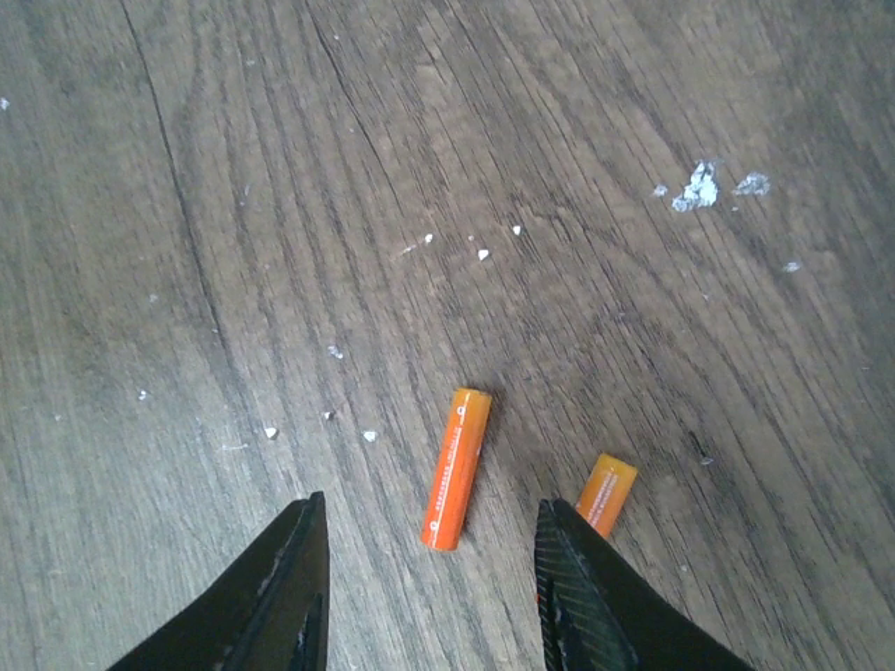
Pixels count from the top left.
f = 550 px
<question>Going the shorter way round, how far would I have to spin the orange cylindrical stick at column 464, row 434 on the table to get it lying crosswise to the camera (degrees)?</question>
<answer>77</answer>
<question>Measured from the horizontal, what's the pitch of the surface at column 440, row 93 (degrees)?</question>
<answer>0</answer>
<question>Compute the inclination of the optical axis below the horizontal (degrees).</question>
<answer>81</answer>
